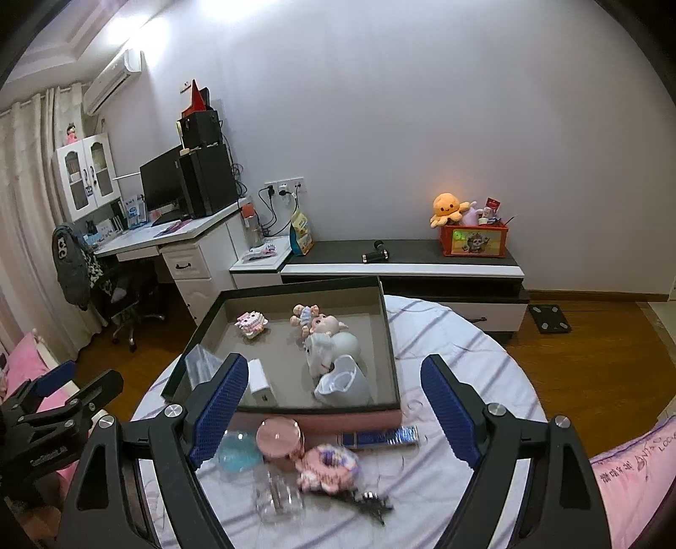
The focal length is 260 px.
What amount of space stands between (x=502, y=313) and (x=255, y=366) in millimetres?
1171

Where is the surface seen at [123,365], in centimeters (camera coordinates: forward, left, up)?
(135.1, 148.9, -54.4)

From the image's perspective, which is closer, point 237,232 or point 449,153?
point 449,153

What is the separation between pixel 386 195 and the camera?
128.4 centimetres

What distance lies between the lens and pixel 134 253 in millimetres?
1222

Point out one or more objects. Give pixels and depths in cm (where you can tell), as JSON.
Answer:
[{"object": "blue tube", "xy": [380, 436], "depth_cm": 23.2}, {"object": "clear bottle", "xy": [278, 496]}, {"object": "round striped table", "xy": [444, 476], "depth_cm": 18.6}, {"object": "pink open box", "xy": [382, 333]}, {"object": "low black-topped cabinet", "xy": [401, 257], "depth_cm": 121.0}, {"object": "pink-lidded jar", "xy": [279, 436], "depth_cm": 21.2}]

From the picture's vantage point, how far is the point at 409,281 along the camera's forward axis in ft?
3.730

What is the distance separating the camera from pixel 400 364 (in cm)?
32.3

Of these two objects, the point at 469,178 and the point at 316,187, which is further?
the point at 316,187

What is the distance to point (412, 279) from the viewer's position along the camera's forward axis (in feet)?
3.622

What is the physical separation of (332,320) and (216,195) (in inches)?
47.28

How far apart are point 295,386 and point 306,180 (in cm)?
125.6

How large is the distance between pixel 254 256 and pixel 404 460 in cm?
130.2

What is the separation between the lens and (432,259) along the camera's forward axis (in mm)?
1156

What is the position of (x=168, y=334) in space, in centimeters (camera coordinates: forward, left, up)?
(160.0, 119.2, -32.7)

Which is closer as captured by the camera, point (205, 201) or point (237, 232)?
point (205, 201)

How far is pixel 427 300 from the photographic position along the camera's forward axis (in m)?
1.103

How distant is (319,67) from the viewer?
0.964 meters
